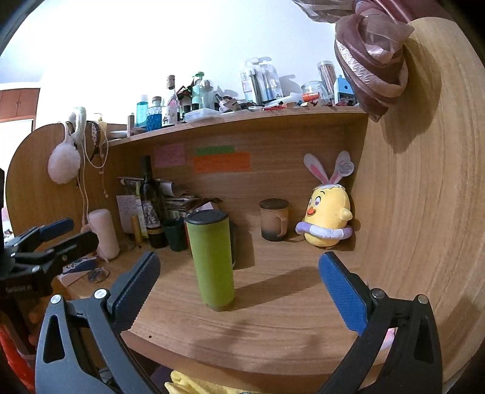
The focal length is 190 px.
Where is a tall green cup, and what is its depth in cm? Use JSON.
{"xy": [208, 227], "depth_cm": 25.6}
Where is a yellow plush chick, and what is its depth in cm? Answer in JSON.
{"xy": [329, 205], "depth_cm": 44.4}
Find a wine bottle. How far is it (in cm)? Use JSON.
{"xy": [152, 201], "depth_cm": 52.7}
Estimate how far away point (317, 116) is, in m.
0.369
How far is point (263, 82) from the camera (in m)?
0.494
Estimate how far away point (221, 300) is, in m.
0.294
